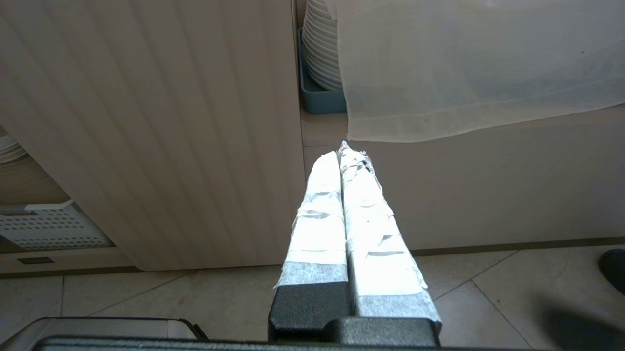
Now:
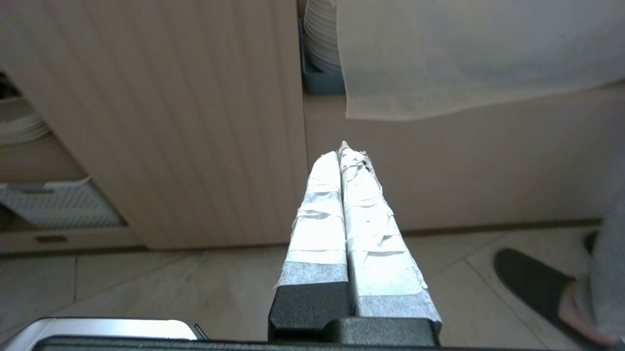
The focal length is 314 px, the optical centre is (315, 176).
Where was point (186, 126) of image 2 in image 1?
[174, 148]
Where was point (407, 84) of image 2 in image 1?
[413, 102]
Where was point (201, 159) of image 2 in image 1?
[191, 182]
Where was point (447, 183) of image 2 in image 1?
[455, 202]
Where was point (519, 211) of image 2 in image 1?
[529, 229]
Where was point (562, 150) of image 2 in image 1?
[578, 169]
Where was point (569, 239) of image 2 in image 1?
[582, 258]
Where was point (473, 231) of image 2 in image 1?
[480, 249]
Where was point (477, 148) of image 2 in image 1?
[487, 168]
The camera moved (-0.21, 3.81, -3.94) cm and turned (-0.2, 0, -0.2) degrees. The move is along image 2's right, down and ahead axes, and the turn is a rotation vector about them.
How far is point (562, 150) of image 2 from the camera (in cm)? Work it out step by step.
In image 1: (578, 169)
Lens distortion: small
Without the rotation = (578, 169) rotated by (0.2, 0, 0.2) degrees = (578, 169)
Disparity in y = 169 - 150 = 19 px
Pixels from centre = 169 - 176 = -7 px
Depth = (focal length * move down - pixels from centre * move ahead) / disparity = (314 * 3.81 - (-7) * (-3.94)) / 19 = (1196.34 - 27.58) / 19 = 1168.76 / 19 = 61.5 cm
